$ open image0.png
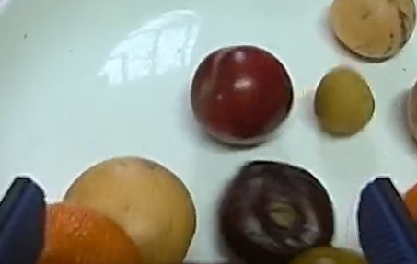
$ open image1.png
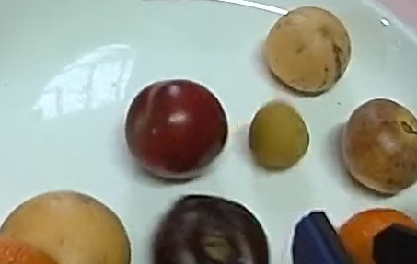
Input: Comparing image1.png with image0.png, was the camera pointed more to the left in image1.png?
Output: no
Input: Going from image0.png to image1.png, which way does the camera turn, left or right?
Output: right
